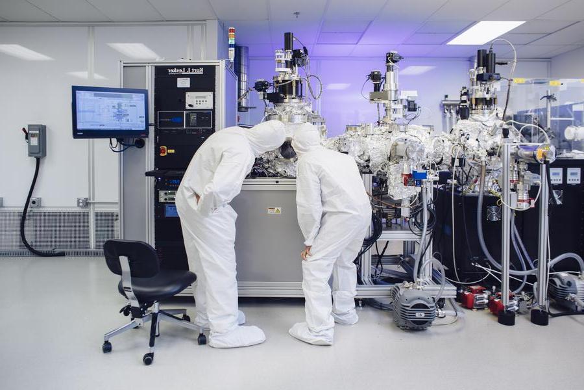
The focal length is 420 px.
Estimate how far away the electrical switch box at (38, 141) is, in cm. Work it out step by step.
Edges: (36, 124), (36, 157)
Physical span ≈ 33.6 cm
Span in pixels = 157 - 124 = 33 px
Depth = focal length · physical span / span in pixels = 420 · 33.6 / 33 = 427.6 cm
